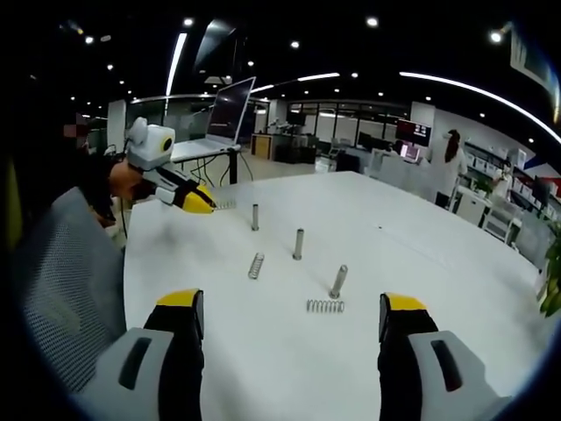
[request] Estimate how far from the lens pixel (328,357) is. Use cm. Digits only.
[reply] 16.5
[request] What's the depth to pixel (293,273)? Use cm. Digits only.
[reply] 29.6
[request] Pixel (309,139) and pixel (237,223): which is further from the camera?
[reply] pixel (309,139)
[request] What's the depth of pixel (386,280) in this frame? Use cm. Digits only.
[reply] 28.8
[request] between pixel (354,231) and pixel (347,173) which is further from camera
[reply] pixel (347,173)
